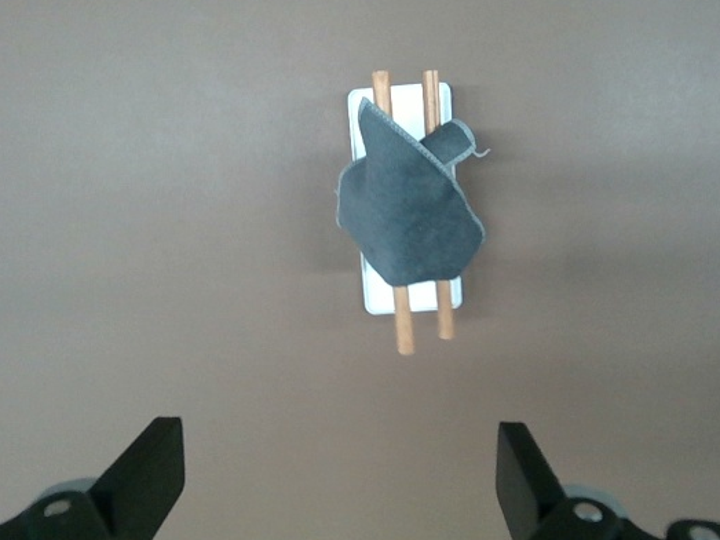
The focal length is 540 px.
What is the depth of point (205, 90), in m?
0.562
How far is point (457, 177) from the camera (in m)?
0.571
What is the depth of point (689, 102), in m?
0.550
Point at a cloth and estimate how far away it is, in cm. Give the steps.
Pixel: (404, 208)
Opposite edges: (394, 285), (428, 135)
Size in the image = sqrt((428 - 394)^2 + (285 - 135)^2) = 154 px
Real size: about 13.0 cm
Distance = focal length * real size / size in the image = 540 * 13.0 / 154 = 45.6 cm
